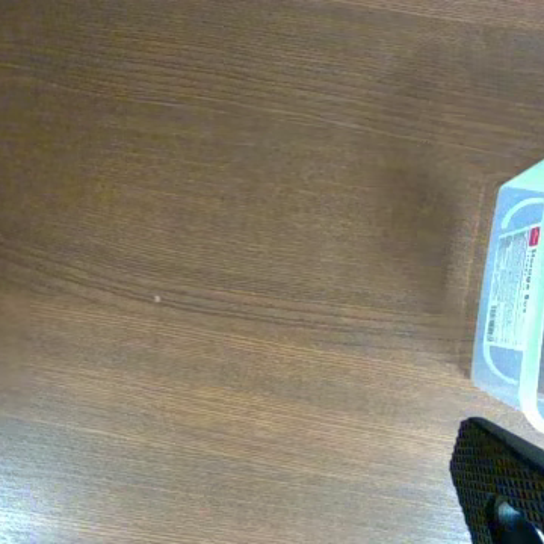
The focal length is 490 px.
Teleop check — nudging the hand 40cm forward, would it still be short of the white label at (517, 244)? No
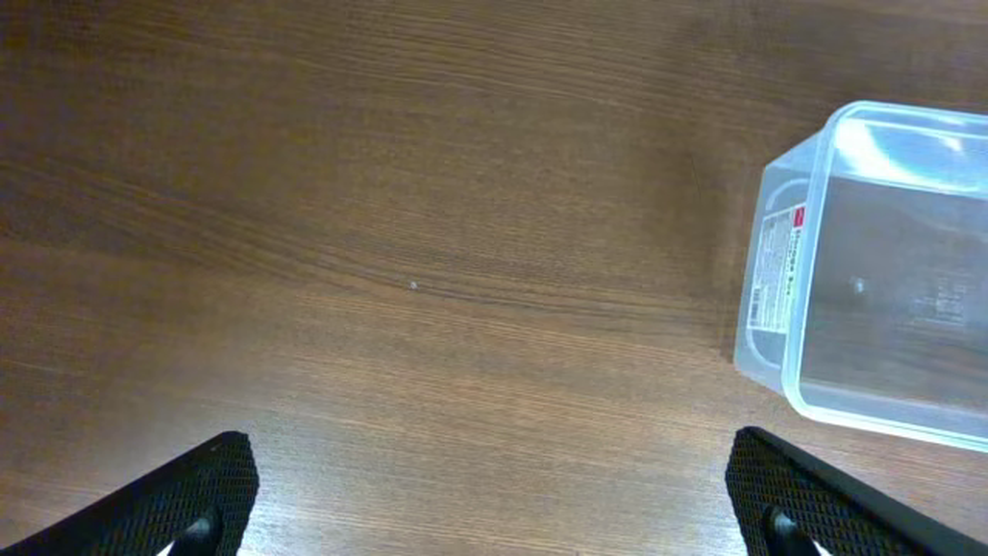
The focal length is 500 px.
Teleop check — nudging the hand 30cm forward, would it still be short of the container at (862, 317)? No
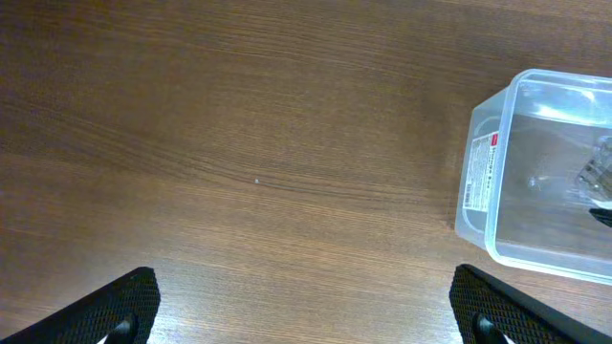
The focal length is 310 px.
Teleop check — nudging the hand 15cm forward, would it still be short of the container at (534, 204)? Yes
